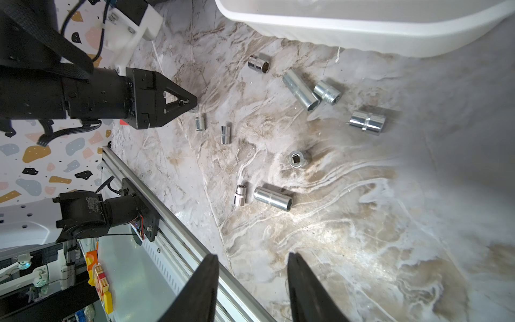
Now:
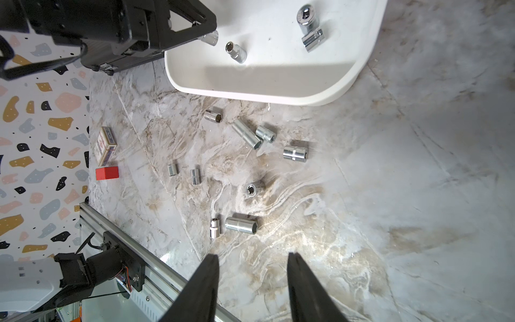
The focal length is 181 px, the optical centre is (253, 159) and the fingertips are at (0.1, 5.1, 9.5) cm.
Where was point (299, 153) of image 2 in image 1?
[374, 121]
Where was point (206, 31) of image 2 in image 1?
out of view
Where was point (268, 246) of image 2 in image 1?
[302, 228]
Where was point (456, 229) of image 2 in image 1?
out of view
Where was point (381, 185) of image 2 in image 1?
[493, 184]
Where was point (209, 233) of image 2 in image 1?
[232, 199]
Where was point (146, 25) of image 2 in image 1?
out of view
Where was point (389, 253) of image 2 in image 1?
[481, 274]
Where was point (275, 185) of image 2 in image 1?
[325, 159]
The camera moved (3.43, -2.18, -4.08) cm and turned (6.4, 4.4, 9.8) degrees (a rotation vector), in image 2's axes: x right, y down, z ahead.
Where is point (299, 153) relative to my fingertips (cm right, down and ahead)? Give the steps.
Match in image 1: (374, 121)
Lens distortion: small
Corrected for the turn = (374, 121) rotated by (-6.4, -4.4, -9.8) degrees = (347, 125)
Parallax in x = 347 - 299 = 48 px
Pixels from centre = 347 - 253 = 94 px
Depth = (focal length × move right - pixels from centre × move ahead) / parallax = (181 × 3.43 - 94 × (-4.08)) / 48 = (620.83 - (-383.52)) / 48 = 1004.35 / 48 = 20.9 cm
Right of the camera = (x - centre x) × depth / focal length = (299 - 253) × 20.9 / 181 = 5.3 cm
Down from the camera = (y - centre y) × depth / focal length = (153 - 159) × 20.9 / 181 = -0.7 cm
Offset = (right, down, depth) - fingertips = (5.3, -0.7, 20.9) - (0.1, 5.1, 9.5) = (5.2, -5.8, 11.4) cm
If I closed now, would that point be between the fingertips? no
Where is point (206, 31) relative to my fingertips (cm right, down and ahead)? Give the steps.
Match in image 1: out of view, so can't triangulate
Depth by eye ≈ 20.4 cm
Right of the camera ≈ -5.4 cm
Down from the camera ≈ -13.5 cm
Offset = (right, down, depth) - fingertips = (-5.4, -13.5, 20.4) - (0.1, 5.1, 9.5) = (-5.5, -18.6, 10.9) cm
If I closed now, would that point be between the fingertips? no
